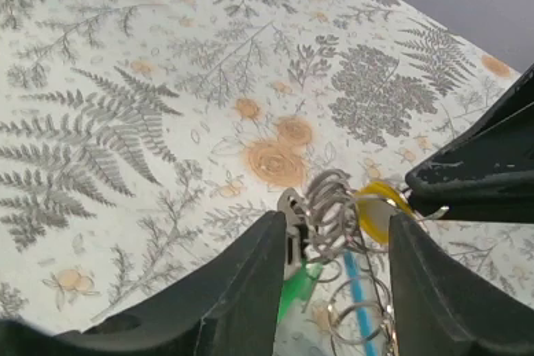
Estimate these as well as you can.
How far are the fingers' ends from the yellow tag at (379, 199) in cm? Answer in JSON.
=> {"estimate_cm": 2.5}
